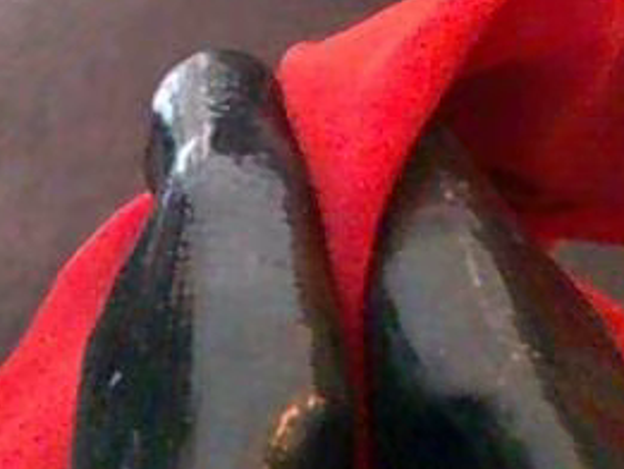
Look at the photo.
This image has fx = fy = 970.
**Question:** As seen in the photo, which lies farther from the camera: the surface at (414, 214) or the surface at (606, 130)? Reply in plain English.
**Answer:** Of the surface at (414, 214) and the surface at (606, 130), the more distant from the viewpoint is the surface at (606, 130).

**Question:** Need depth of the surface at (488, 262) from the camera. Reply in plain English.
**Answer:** The surface at (488, 262) sits 63 mm from the camera.

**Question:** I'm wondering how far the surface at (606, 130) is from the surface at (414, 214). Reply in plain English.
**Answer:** The actual distance between the surface at (414, 214) and the surface at (606, 130) is close to 30 mm.

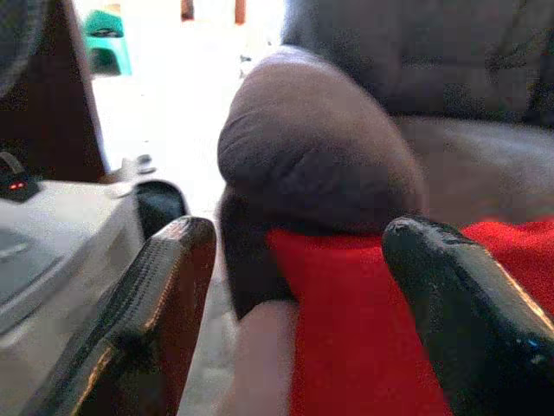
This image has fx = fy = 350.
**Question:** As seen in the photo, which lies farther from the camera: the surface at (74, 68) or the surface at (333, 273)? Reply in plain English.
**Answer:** Of the surface at (74, 68) and the surface at (333, 273), the more distant from the viewpoint is the surface at (74, 68).

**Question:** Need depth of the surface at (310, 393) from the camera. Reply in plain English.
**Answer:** The surface at (310, 393) sits 368 mm from the camera.

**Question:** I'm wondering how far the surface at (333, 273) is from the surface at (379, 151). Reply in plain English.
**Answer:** The actual distance between the surface at (379, 151) and the surface at (333, 273) is close to 142 mm.

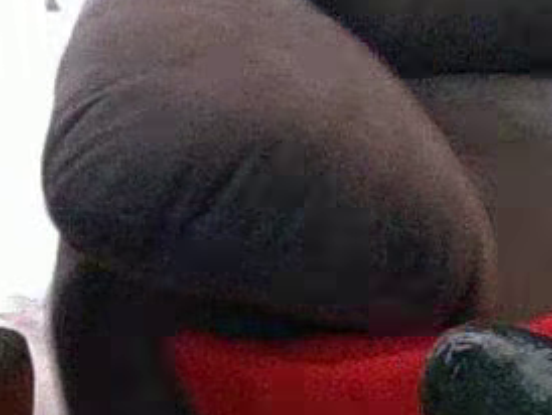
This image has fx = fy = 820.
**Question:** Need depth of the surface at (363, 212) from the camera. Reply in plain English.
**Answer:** The surface at (363, 212) sits 415 mm from the camera.

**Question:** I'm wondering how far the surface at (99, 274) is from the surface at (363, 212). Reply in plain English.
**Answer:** The actual distance between the surface at (363, 212) and the surface at (99, 274) is close to 141 mm.

